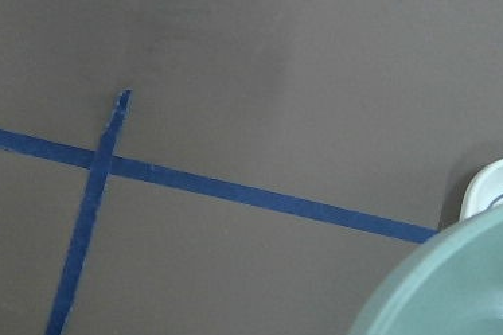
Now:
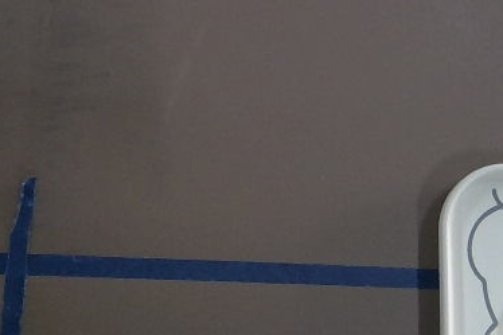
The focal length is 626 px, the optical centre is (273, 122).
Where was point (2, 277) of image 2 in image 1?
[87, 171]
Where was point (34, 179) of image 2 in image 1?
[130, 92]
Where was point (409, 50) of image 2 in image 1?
[466, 45]
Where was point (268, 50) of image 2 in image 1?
[348, 19]
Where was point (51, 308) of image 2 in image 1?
[127, 206]
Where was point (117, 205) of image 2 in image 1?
[197, 128]
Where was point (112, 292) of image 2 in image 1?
[181, 202]
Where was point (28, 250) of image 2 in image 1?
[114, 153]
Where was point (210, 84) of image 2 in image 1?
[294, 38]
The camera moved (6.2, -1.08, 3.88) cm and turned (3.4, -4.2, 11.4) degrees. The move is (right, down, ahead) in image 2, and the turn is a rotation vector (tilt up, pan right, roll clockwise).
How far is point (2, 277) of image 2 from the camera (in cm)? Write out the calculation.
Same point in image 1: (87, 171)
Lens distortion: small
Corrected for the turn = (87, 171) rotated by (-3.4, 4.2, -11.4) degrees = (151, 238)
Shift in x = 151 - 2 = 149 px
Pixels from centre = 151 - 273 = -122 px
Depth = (focal length * move right - pixels from centre * move ahead) / shift = (626 * 6.2 - (-122) * 3.88) / 149 = (3881.2 - (-473.36)) / 149 = 4354.56 / 149 = 29.2 cm
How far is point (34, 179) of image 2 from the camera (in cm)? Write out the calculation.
Same point in image 1: (130, 92)
Lens distortion: small
Corrected for the turn = (130, 92) rotated by (-3.4, 4.2, -11.4) degrees = (178, 153)
Shift in x = 178 - 34 = 144 px
Pixels from centre = 178 - 273 = -95 px
Depth = (focal length * move right - pixels from centre * move ahead) / shift = (626 * 6.2 - (-95) * 3.88) / 144 = (3881.2 - (-368.6)) / 144 = 4249.8 / 144 = 29.5 cm
